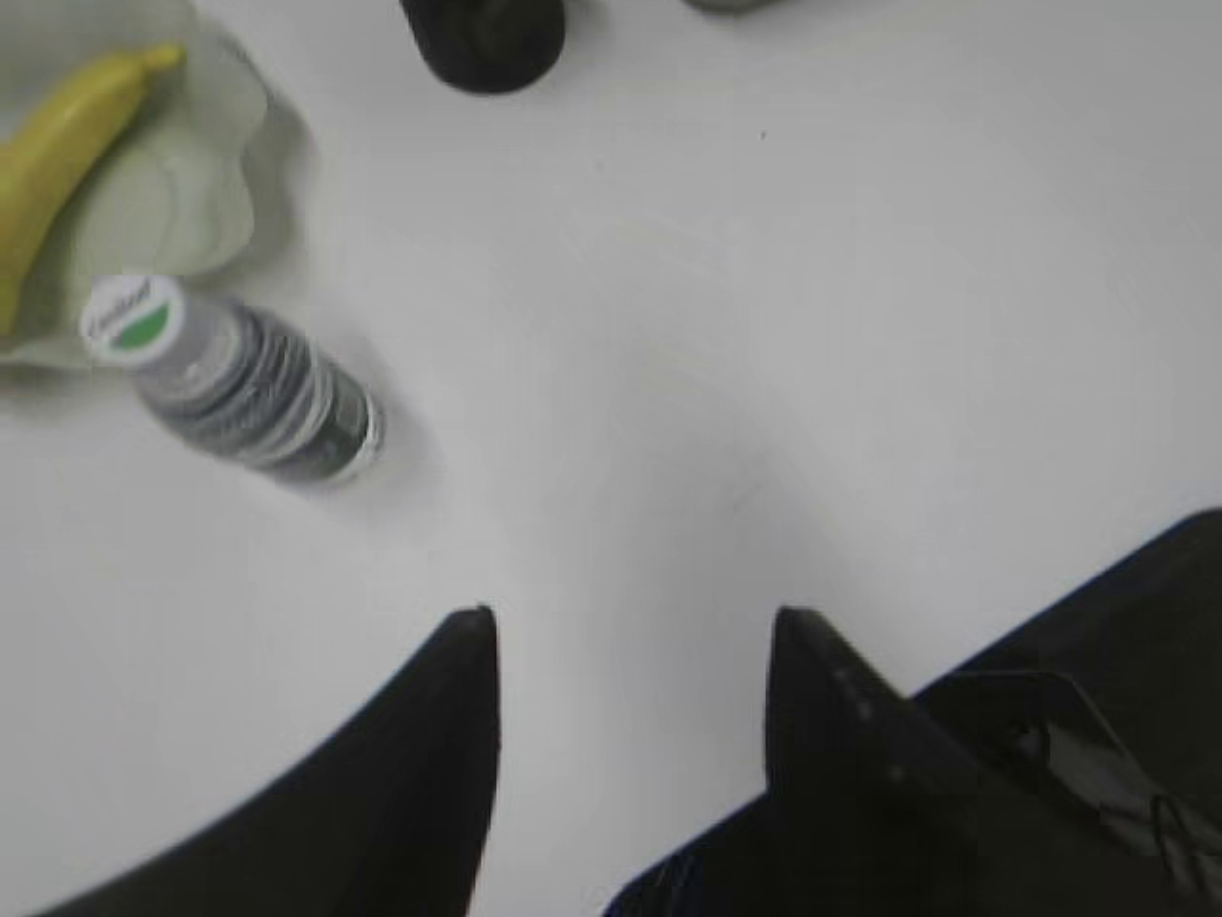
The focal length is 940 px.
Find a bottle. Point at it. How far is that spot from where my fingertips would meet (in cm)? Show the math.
Where the fingertips would meet: pixel (632, 702), depth ≈ 12.0 cm
Bottle: pixel (249, 392), depth ≈ 30.7 cm
Ahead = object depth − fingertip depth = 30.7 − 12.0 = 18.7 cm
Right of the fingertips ≈ -12.1 cm
Down from the fingertips ≈ -4.6 cm
Distance = √(ahead² + right² + down²) = √(18.7² + (-12.1)² + (-4.6)²) = 22.7 cm
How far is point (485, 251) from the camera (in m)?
0.46
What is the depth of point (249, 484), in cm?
44.0
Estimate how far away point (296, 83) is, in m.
0.49
